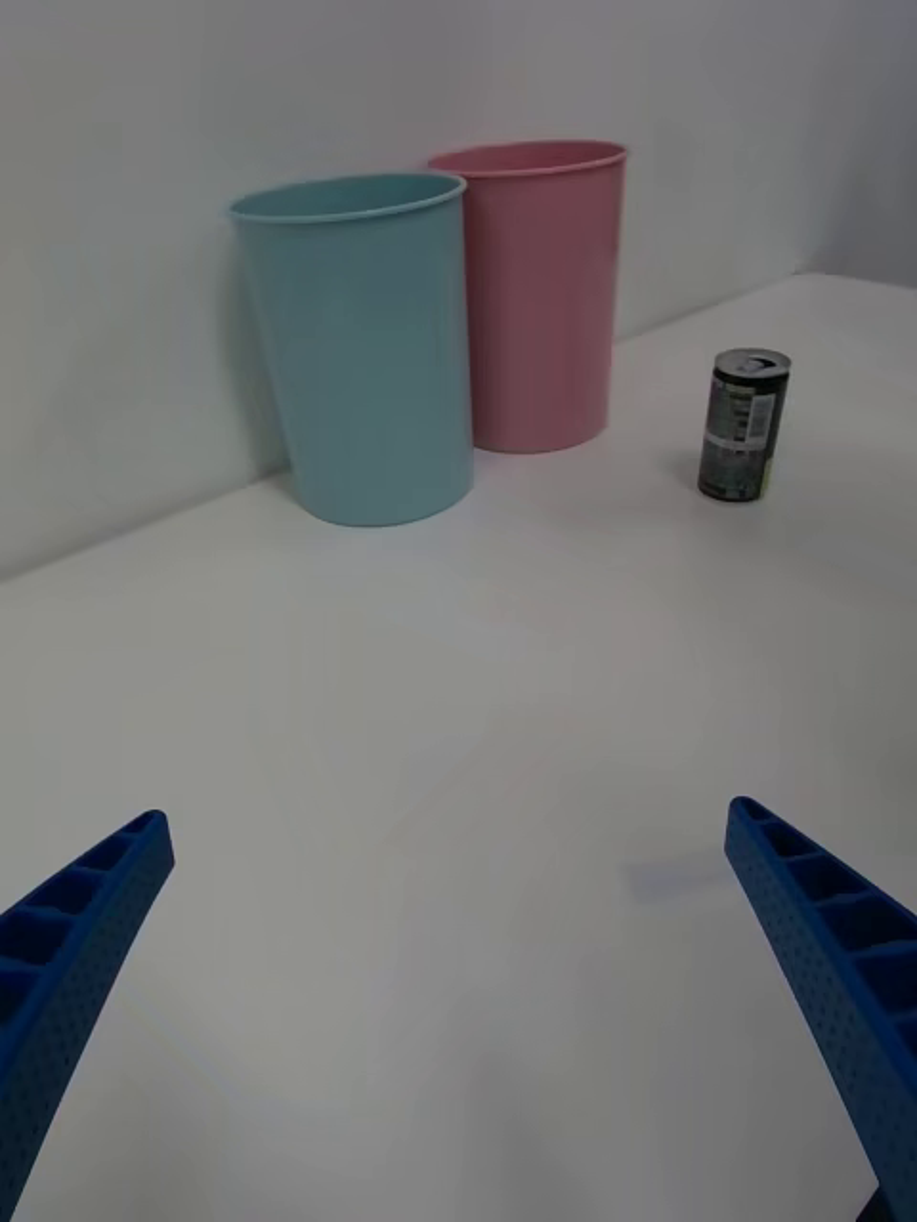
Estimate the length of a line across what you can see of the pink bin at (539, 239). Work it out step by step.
Actual span: about 26.0 cm
Edge pixels: (527, 144), (553, 448)
Span in the image = sqrt((553 - 527)^2 + (448 - 144)^2) = 305 px
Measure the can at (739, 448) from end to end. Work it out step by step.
Actual span: about 10.8 cm
Edge pixels: (732, 502), (754, 350)
Span in the image = sqrt((754 - 732)^2 + (502 - 350)^2) = 154 px
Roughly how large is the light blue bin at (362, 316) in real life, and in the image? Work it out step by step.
Actual span: about 25.8 cm
Edge pixels: (347, 179), (355, 524)
Span in the image = sqrt((355 - 347)^2 + (524 - 179)^2) = 345 px
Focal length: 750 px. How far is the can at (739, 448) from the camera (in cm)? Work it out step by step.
Depth = focal length * actual span / span in the image = 750 * 10.8 / 154 = 52.6 cm
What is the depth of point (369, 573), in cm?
50.7
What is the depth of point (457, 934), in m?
0.297
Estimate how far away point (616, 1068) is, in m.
0.256
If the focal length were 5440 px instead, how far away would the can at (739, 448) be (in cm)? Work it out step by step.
Depth = focal length * actual span / span in the image = 5440 * 10.8 / 154 = 381.5 cm
